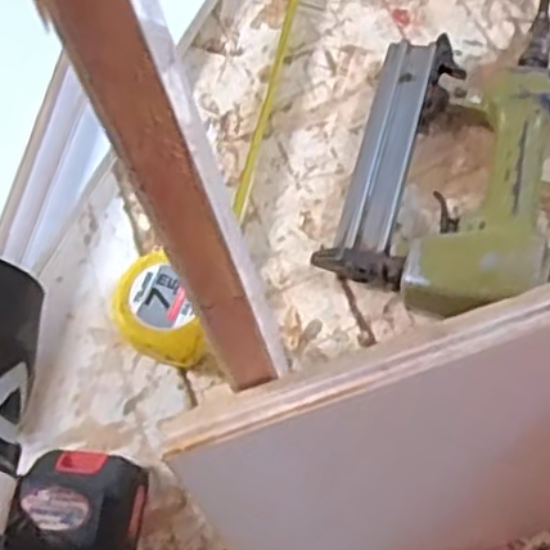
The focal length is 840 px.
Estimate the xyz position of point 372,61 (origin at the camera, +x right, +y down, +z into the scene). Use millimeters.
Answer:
(80, -175, 691)

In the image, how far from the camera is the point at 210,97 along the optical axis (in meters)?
0.700

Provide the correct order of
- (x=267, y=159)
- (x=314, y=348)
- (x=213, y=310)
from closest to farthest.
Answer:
(x=213, y=310) < (x=314, y=348) < (x=267, y=159)

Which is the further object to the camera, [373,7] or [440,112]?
[373,7]

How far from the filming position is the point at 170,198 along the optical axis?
23.6 centimetres

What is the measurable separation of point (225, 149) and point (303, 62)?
10.2cm

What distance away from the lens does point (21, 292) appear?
15.39 inches

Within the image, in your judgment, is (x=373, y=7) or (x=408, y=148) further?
(x=373, y=7)

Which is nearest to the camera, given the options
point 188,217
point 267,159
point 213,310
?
point 188,217

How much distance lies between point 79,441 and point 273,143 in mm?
271

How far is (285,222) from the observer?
64.5 centimetres

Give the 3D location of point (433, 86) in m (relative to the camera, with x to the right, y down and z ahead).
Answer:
(0.122, -0.145, 0.646)

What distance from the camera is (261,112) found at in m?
0.687

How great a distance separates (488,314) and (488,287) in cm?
22.6

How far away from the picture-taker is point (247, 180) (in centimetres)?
66.3

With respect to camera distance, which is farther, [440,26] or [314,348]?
[440,26]

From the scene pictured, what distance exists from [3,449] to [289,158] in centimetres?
36.5

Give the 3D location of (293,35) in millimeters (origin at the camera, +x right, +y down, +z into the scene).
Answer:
(16, -202, 715)

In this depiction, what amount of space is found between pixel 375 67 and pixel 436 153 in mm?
95

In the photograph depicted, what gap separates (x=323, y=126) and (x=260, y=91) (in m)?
0.064

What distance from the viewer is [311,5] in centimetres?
72.4

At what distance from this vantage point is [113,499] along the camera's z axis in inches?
19.78

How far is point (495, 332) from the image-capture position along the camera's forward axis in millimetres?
309
